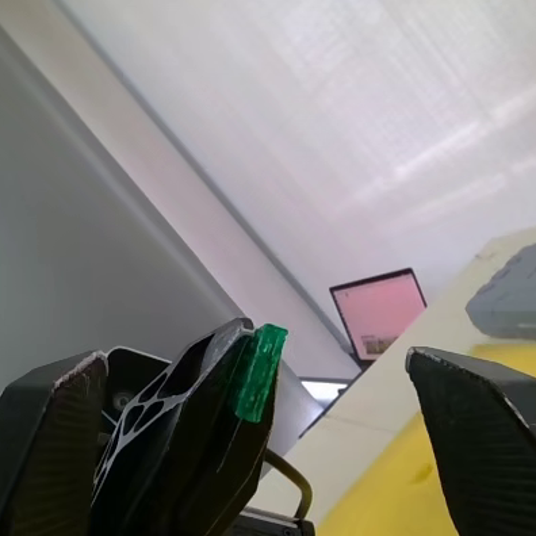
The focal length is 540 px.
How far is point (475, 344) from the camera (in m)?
0.607
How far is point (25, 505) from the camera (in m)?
0.062
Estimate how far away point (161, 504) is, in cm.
12.0
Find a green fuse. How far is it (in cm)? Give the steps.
Position in the image: (259, 371)
Opposite edges: (243, 420), (274, 325)
Span in the image = √((274 − 243)² + (420 − 325)²) = 100 px
Physical span ≈ 2.0 cm
Depth = focal length × physical span / span in the image = 540 × 2.0 / 100 = 10.8 cm
